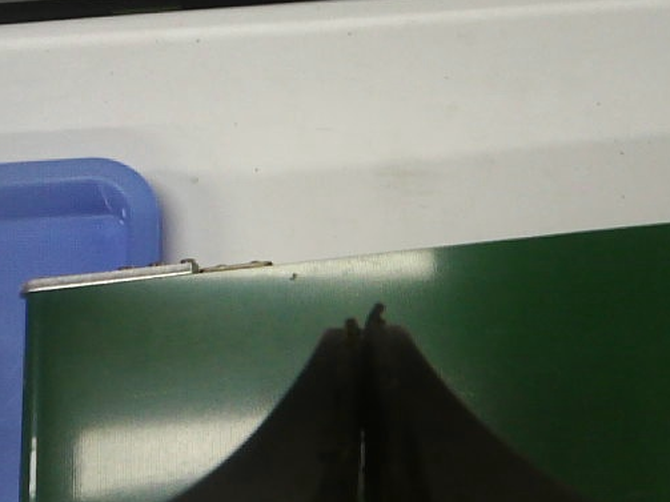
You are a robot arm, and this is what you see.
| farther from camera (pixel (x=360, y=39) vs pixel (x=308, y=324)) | Pixel (x=360, y=39). |
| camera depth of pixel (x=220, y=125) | 370 millimetres. |
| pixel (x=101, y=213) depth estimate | 356 millimetres. |
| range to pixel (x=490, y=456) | 71 millimetres. |
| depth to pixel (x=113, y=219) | 356 millimetres. |
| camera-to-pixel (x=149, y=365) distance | 280 millimetres. |
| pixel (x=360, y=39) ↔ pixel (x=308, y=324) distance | 190 millimetres. |
